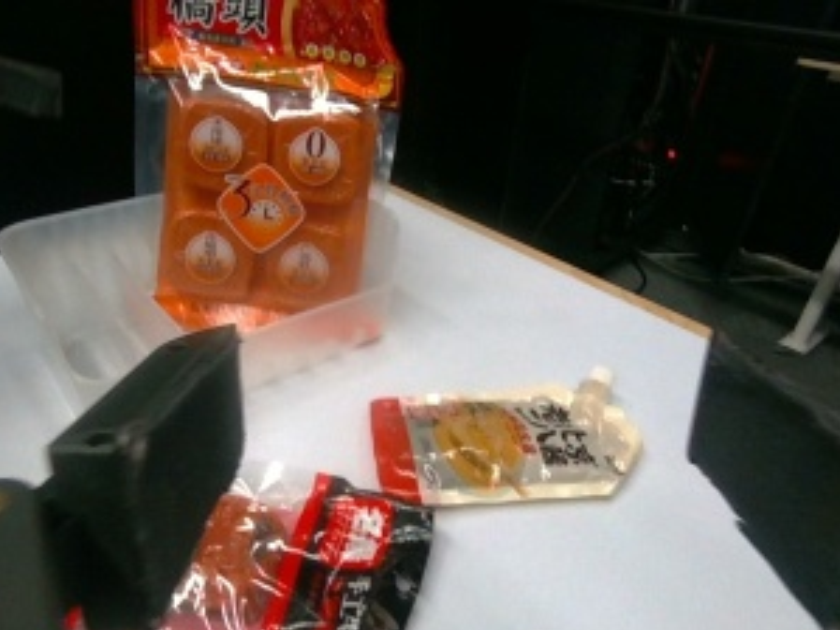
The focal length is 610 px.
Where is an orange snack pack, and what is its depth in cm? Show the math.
Location: (265, 184)
Edges: (164, 165), (389, 165)
Span in the image = 389 − 164 = 225 px
Real span ≈ 15.9 cm
Distance from the camera = focal length × real span ÷ span in the image = 610 × 15.9 ÷ 225 = 43.1 cm
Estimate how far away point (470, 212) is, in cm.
162.3
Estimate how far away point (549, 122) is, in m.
1.495
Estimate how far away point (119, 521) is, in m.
0.063
